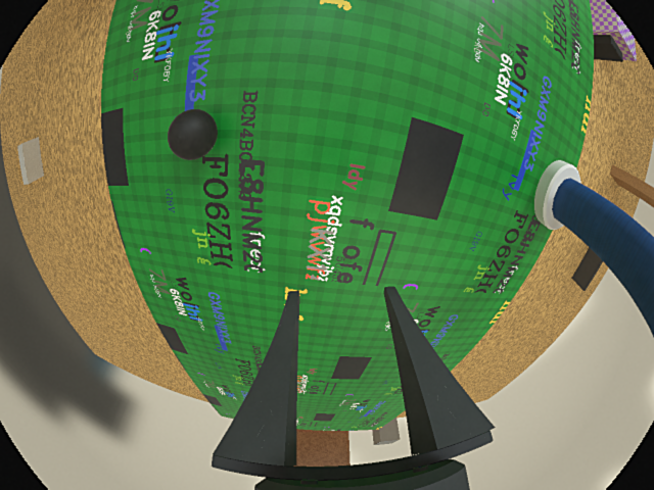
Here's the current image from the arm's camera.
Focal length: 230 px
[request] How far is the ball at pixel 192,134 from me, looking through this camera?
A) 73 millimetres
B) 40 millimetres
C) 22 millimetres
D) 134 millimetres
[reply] D) 134 millimetres
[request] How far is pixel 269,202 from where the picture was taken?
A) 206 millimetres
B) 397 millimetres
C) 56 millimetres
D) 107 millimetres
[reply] A) 206 millimetres
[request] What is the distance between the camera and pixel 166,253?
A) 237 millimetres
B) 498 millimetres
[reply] A) 237 millimetres
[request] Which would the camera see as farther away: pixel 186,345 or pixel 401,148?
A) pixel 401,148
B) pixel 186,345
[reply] B) pixel 186,345
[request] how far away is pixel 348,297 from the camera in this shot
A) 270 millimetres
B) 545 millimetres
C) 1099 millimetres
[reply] A) 270 millimetres
